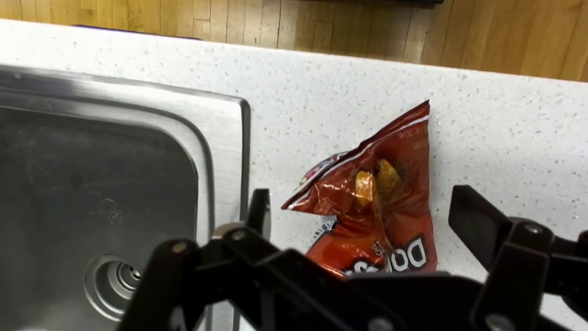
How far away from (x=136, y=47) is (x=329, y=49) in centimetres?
88.9

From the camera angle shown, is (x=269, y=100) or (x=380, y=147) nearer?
(x=380, y=147)

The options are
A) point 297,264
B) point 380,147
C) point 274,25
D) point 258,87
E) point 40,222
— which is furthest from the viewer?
point 274,25

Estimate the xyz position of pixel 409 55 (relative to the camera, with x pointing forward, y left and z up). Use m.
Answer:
(1.078, -0.363, 0.342)

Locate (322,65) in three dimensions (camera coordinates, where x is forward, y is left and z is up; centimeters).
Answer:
(27.3, -2.1, 7.8)

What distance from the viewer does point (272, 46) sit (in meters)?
1.123

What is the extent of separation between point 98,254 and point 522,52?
1233 millimetres

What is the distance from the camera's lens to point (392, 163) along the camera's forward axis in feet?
0.821

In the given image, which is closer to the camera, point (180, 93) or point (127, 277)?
point (180, 93)

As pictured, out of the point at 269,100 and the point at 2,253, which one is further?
the point at 2,253

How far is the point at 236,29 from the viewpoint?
112.3cm

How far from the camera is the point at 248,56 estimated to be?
0.279m

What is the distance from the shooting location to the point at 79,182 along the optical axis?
1.580 feet

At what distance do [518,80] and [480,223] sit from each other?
17.7 cm

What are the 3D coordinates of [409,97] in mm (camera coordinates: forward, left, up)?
(270, -90, 51)

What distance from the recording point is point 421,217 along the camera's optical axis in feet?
0.872

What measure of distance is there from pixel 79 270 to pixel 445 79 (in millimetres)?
579

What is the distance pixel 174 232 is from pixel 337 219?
0.308 m

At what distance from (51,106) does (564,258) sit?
392 millimetres

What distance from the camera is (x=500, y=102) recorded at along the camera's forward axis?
26.0cm

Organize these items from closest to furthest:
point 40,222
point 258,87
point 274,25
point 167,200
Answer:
point 258,87 < point 167,200 < point 40,222 < point 274,25

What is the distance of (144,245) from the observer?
0.496m

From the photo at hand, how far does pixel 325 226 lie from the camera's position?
11.91 inches
